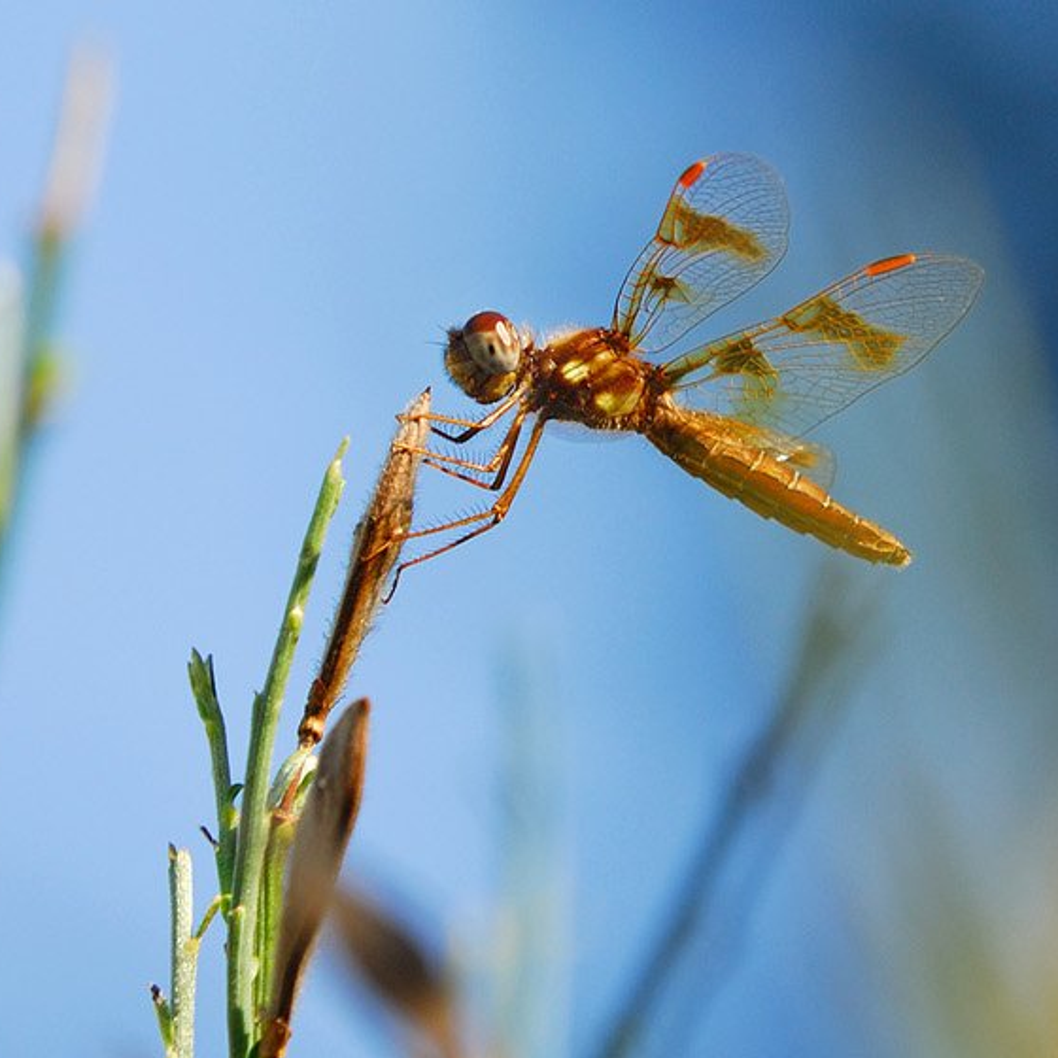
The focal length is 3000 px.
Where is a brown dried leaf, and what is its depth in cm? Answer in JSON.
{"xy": [369, 565], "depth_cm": 15.9}
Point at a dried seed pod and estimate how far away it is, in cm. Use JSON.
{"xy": [318, 862], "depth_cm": 14.0}
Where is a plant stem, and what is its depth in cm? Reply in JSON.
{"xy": [257, 881], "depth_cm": 14.6}
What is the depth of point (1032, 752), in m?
0.18
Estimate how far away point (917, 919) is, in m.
0.17
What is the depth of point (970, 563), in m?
0.18
